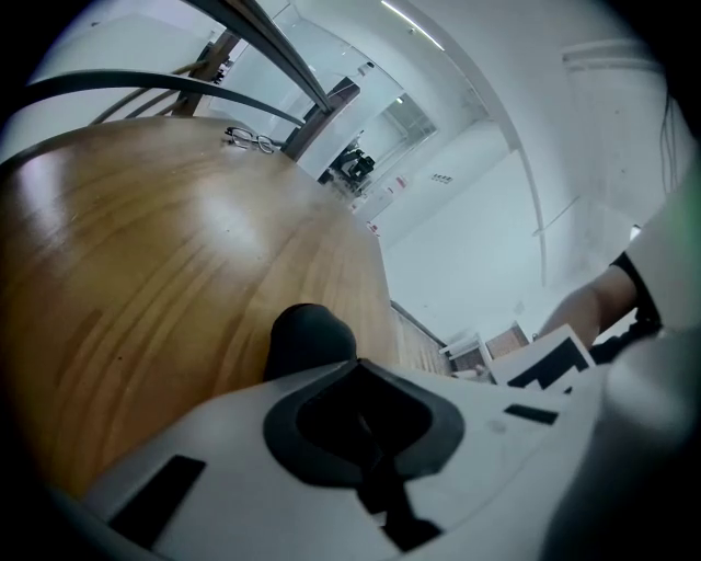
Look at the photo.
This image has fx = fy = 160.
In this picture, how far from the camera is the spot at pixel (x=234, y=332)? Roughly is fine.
4 inches
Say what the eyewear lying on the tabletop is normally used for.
Helping someone see clearly
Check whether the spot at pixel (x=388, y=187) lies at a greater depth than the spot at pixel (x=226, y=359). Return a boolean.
true
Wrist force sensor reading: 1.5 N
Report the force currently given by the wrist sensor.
The wrist force sensor reads 1.5 N.
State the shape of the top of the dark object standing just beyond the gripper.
Its top is rounded, like a dome.
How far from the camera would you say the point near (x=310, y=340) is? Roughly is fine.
4 inches
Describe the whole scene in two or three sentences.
A fisheye view looks over a wooden tabletop with a pair of glasses near its far edge and a dark rounded object close to the gripper. Beyond the table is a bright room with white walls and a ceiling light. Part of a person's arm is visible on the right.
